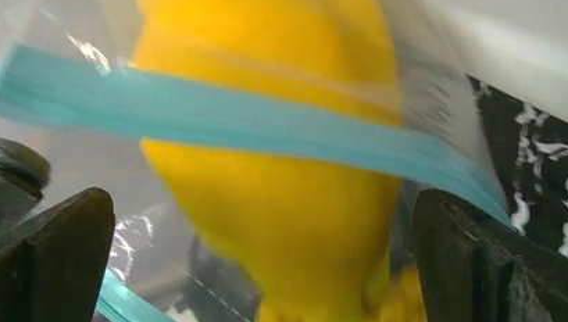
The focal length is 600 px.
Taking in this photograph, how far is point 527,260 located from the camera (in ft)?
0.307

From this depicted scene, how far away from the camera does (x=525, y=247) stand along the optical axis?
101 mm

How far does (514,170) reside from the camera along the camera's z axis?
346mm

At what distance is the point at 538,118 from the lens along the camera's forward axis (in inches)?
12.72

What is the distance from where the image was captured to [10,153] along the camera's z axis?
16.1 cm

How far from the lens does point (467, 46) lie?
162mm

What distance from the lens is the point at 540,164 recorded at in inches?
12.98

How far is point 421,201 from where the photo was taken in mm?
142
